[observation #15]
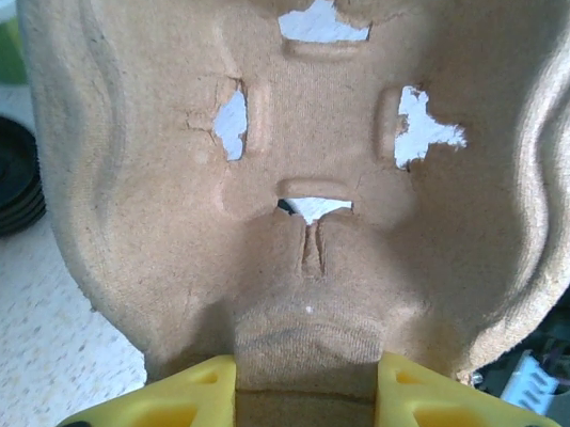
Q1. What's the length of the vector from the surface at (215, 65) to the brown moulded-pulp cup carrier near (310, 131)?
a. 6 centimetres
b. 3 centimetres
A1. b

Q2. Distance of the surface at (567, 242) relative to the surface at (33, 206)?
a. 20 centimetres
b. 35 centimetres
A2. b

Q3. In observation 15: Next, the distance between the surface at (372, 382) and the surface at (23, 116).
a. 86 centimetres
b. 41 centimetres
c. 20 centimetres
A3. b

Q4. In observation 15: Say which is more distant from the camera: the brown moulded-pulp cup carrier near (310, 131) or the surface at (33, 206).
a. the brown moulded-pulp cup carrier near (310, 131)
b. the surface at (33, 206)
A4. b

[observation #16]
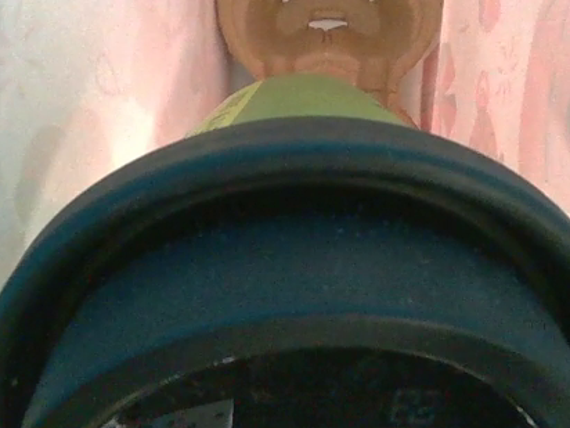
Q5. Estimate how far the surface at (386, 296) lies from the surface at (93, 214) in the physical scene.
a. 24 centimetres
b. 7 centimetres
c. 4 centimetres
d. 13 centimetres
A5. c

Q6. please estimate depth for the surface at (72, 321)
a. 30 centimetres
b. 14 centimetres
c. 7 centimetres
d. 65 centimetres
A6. c

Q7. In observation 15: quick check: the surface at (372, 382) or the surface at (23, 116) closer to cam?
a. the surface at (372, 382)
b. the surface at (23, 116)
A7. a

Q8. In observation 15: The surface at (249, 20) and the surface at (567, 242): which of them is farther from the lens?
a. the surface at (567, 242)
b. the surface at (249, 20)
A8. b

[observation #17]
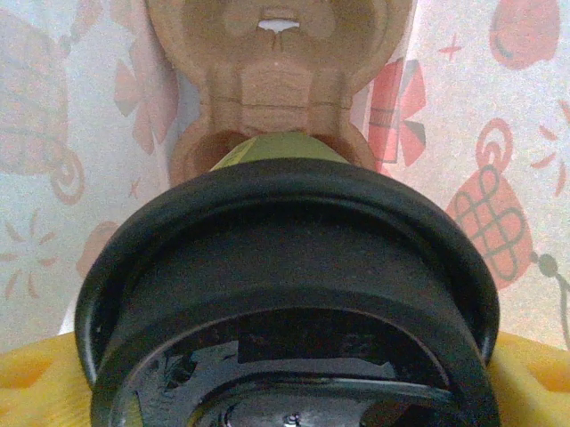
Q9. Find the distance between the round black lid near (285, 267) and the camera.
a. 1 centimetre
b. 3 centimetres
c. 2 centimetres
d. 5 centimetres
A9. d

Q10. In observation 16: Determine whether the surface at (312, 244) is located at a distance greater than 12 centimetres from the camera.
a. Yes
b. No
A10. b

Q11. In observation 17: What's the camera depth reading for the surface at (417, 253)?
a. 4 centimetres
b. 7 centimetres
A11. b

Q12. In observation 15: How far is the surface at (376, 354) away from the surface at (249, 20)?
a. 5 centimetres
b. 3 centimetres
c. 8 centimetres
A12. c

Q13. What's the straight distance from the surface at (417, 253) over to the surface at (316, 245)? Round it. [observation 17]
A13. 2 centimetres

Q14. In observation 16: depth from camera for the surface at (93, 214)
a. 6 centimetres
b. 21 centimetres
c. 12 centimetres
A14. a

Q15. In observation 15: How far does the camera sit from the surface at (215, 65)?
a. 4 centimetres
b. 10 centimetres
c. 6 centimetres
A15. b

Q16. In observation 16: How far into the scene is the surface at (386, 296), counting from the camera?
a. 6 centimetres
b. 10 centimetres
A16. a

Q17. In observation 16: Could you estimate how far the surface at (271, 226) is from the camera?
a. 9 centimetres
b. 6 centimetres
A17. b

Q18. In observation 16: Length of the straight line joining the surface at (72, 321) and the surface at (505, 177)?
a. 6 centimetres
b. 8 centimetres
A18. a

